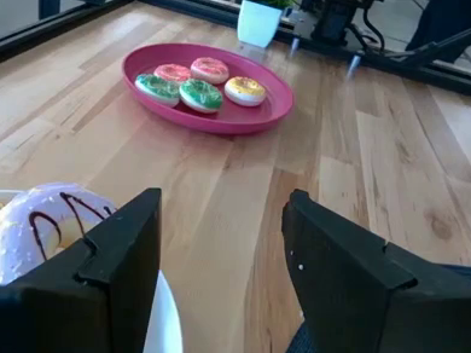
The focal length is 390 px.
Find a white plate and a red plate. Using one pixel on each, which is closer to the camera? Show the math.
White plate: pixel (164, 336), depth ≈ 19.5 cm
Red plate: pixel (232, 126), depth ≈ 38.5 cm
Compare the depths: 19.5 < 38.5
Answer: white plate
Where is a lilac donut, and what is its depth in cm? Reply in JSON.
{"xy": [50, 215], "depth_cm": 14.5}
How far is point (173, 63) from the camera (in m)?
0.52
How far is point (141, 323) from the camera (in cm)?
8.2
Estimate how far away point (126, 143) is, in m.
0.36
